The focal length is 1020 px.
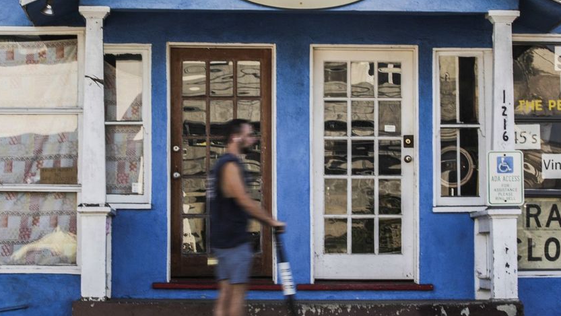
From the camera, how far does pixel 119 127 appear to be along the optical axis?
911 centimetres

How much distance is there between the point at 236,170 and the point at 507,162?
2714 millimetres

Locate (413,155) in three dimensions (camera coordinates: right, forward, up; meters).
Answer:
(1.20, 9.29, 0.02)

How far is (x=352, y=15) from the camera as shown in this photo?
30.1 ft

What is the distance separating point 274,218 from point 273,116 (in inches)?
36.2

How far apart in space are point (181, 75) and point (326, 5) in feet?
5.30

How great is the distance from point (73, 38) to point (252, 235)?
240 cm

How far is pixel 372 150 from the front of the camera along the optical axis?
9.34m

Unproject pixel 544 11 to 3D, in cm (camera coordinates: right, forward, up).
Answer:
(224, 870, 125)

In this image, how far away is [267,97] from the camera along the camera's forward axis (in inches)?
365

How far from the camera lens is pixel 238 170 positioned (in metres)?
6.99

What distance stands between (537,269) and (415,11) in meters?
2.68

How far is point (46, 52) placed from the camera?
29.6 ft

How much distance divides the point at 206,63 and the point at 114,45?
33.2 inches

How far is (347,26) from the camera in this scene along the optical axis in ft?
30.2

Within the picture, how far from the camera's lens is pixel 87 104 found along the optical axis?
329 inches

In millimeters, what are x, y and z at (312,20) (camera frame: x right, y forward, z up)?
(292, 9185, 1241)

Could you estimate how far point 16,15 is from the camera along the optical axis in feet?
29.5
